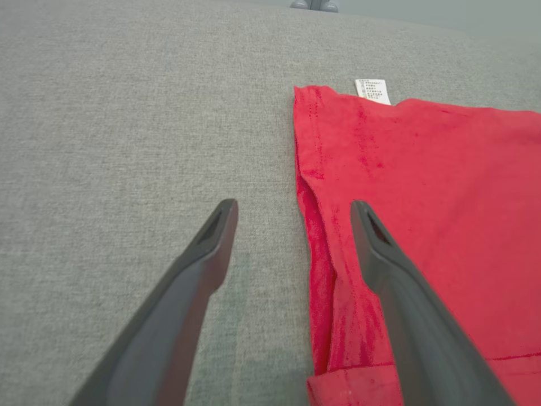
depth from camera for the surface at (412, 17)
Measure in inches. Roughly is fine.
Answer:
23
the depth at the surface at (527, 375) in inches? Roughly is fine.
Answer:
5
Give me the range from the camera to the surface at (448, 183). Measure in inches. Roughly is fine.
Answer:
7
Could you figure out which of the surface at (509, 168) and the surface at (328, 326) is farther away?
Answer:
surface at (509, 168)
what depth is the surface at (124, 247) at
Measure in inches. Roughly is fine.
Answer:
6
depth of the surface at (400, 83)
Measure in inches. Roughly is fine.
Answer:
9
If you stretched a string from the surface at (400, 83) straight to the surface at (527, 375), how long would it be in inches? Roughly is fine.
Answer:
9
